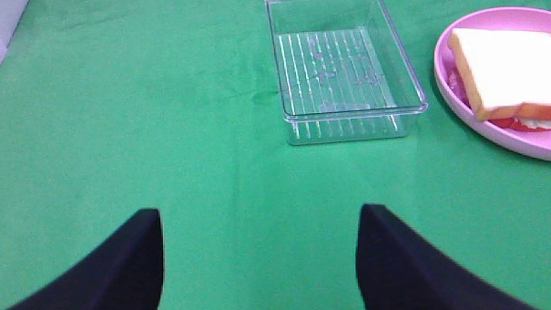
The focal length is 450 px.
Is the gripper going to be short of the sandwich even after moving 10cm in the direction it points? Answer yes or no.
Yes
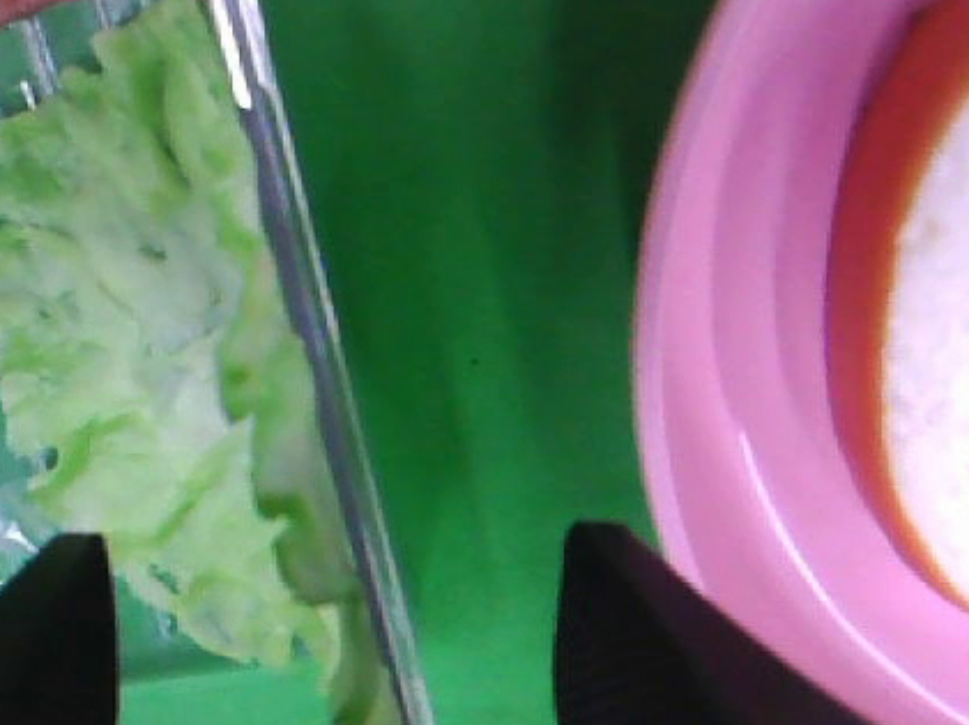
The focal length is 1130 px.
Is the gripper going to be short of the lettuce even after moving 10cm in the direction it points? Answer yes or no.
No
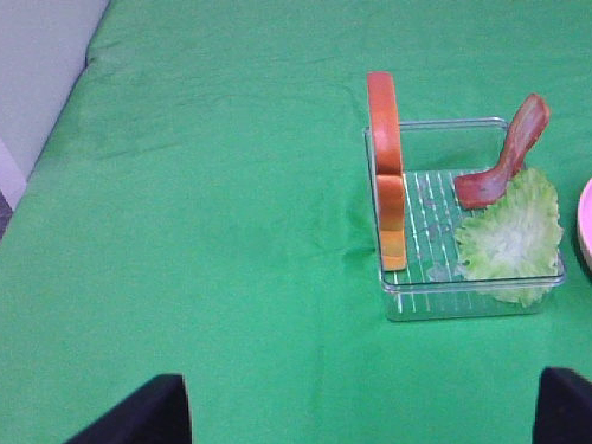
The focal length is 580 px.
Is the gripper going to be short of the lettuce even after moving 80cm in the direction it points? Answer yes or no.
No
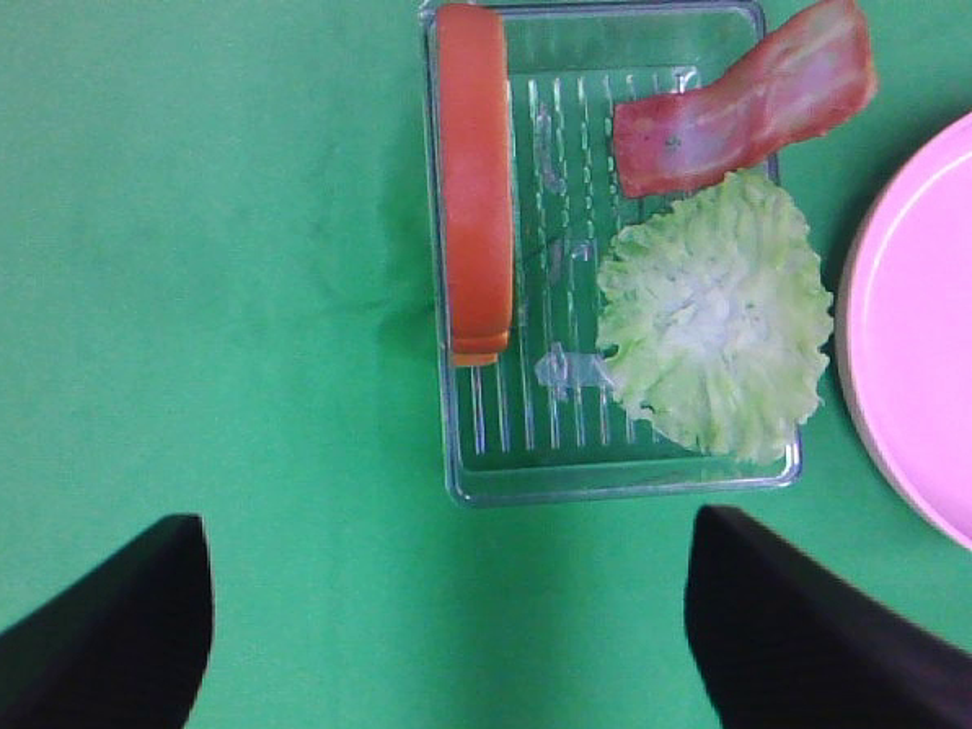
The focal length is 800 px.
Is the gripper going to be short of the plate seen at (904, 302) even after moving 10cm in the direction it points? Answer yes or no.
Yes
